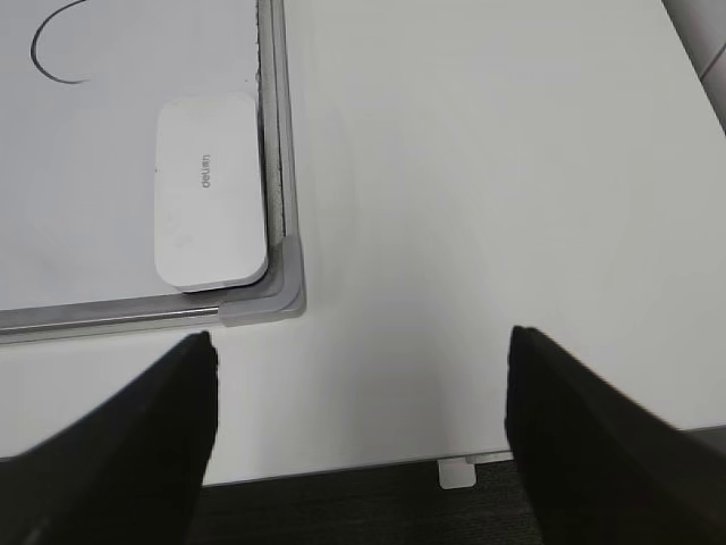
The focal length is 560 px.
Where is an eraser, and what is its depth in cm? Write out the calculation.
Position in the image: (209, 190)
Edges: (154, 196), (262, 189)
Span in the image = sqrt((262 - 154)^2 + (196 - 189)^2) = 108 px
Real span ≈ 6.2 cm
Depth = focal length * real span / span in the image = 560 * 6.2 / 108 = 32.1 cm
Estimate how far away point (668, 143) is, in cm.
37.7
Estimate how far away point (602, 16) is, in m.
0.432
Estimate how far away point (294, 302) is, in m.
0.316
